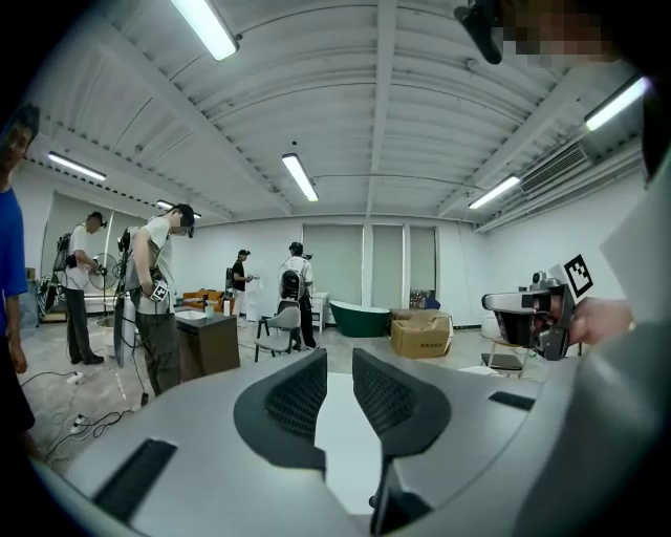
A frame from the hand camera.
For the spot at (226, 240) versus the spot at (238, 282), the deeper object is the spot at (226, 240).
The z-distance from the camera to the spot at (413, 322) is 252 cm.
From the viewpoint of this photo, the spot at (361, 184) is 282 cm away.
The distance separating the spot at (476, 292) and the spot at (322, 160) is roughly 473 cm.
The real-world distance between the spot at (238, 282) and the spot at (376, 284) is approximately 318 cm.
The Euclidean distance from the spot at (226, 240) to the spot at (413, 322) measures 532 cm.
In terms of distance to the camera, between the spot at (376, 284) and the spot at (322, 160) the larger belongs to the spot at (376, 284).
The spot at (476, 292) has a depth from the camera of 343 cm.
